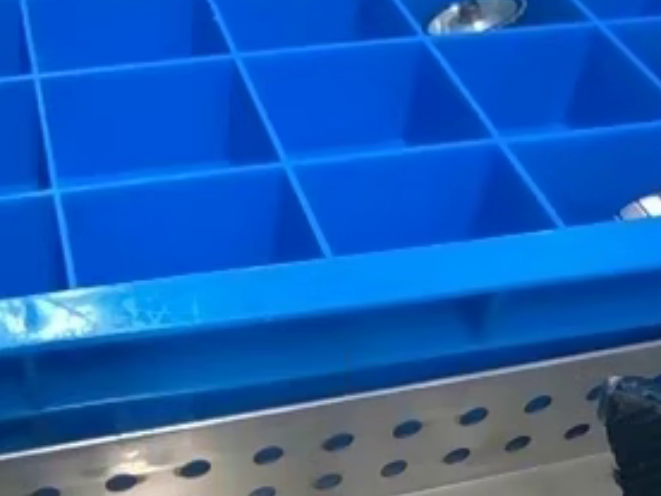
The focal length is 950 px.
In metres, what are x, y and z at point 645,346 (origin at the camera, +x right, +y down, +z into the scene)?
(0.065, 0.021, 0.208)

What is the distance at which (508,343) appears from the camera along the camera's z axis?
0.671ft

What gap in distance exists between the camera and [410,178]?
9.75 inches

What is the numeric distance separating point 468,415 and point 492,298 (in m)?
0.026

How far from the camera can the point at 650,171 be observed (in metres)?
0.271

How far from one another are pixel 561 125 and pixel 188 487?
18.1cm

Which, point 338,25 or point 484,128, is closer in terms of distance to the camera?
point 484,128

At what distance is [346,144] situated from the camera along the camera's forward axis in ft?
0.970

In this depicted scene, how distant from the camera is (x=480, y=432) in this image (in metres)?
0.210

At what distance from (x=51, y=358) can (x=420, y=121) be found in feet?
0.500

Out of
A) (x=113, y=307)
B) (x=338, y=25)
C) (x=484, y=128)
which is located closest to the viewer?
(x=113, y=307)

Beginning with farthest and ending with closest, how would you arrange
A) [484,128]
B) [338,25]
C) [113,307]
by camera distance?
1. [338,25]
2. [484,128]
3. [113,307]

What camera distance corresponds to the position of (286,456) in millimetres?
193

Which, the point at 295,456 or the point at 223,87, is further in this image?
the point at 223,87

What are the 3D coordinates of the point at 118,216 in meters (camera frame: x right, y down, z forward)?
(-0.051, -0.008, 0.225)

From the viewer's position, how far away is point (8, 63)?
285 millimetres

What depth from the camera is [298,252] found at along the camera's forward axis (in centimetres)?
23.5

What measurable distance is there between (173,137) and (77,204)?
0.191 feet

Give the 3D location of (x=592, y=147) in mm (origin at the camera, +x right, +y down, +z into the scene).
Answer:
(67, -26, 261)

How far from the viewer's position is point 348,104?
288mm

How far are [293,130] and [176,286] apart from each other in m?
0.118

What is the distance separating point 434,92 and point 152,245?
97 mm
